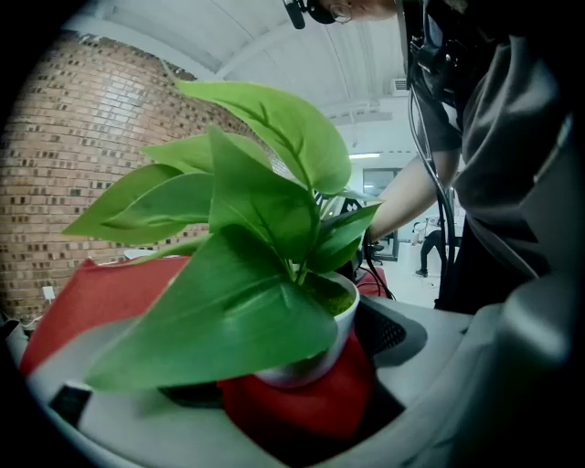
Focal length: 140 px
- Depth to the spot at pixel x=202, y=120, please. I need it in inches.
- 47.2 inches.
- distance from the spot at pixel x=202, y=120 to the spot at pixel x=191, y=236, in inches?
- 53.7 inches.
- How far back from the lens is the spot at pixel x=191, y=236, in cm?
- 129.0 centimeters.
